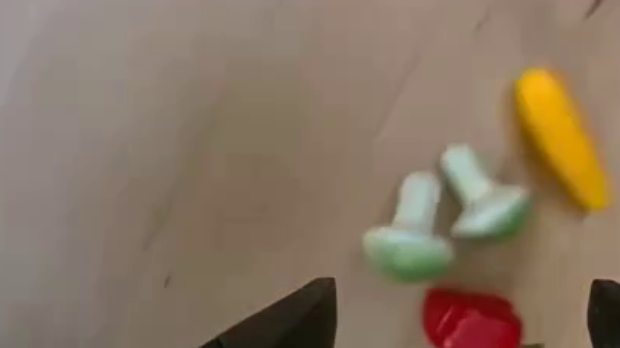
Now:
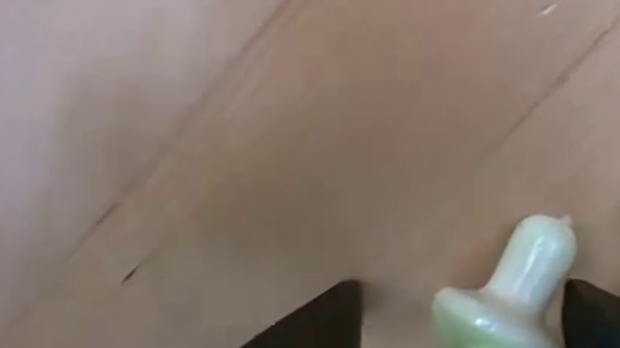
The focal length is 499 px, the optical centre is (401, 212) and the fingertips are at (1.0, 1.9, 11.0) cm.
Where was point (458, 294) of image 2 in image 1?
[376, 226]
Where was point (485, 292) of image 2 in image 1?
[393, 223]
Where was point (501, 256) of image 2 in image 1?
[400, 204]
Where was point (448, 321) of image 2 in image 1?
[375, 248]
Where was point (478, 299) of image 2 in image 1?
[388, 225]
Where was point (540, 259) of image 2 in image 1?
[420, 195]
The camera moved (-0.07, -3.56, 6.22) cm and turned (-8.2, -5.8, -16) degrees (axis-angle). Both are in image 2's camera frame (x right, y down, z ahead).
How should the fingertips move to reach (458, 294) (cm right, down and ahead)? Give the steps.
In image 1: (376, 226)
Lens distortion: small
Corrected for the turn = (376, 226) rotated by (8.2, 5.8, 16) degrees = (433, 155)
Disparity in y = 155 - 294 = -139 px
Pixels from centre = 155 - 212 = -57 px
Depth = (focal length · move down - pixels from centre · move ahead) / disparity = (499 · (-3.56) - (-57) · 6.22) / (-139) = (-1776.44 - (-354.54)) / (-139) = -1421.9 / (-139) = 10.2 cm
Right of the camera = (x - centre x) · depth / focal length = (458 - 401) · 10.2 / 499 = 1.2 cm
Down from the camera = (y - centre y) · depth / focal length = (294 - 212) · 10.2 / 499 = 1.7 cm
Offset = (right, down, depth) - fingertips = (1.2, 1.7, 10.2) - (1.0, 1.9, 11.0) = (0.2, -0.2, -0.8) cm
If I closed now, would that point be between the fingertips? yes
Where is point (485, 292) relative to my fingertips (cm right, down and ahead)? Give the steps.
In image 1: (393, 223)
Lens distortion: small
Corrected for the turn = (393, 223) rotated by (8.2, 5.8, 16) degrees = (450, 156)
Disparity in y = 156 - 292 = -136 px
Pixels from centre = 156 - 212 = -56 px
Depth = (focal length · move down - pixels from centre · move ahead) / disparity = (499 · (-3.56) - (-56) · 6.22) / (-136) = (-1776.44 - (-348.32)) / (-136) = -1428.12 / (-136) = 10.5 cm
Right of the camera = (x - centre x) · depth / focal length = (485 - 401) · 10.5 / 499 = 1.8 cm
Down from the camera = (y - centre y) · depth / focal length = (292 - 212) · 10.5 / 499 = 1.7 cm
Offset = (right, down, depth) - fingertips = (1.8, 1.7, 10.5) - (1.0, 1.9, 11.0) = (0.8, -0.2, -0.5) cm
If I closed now, would that point be between the fingertips? yes
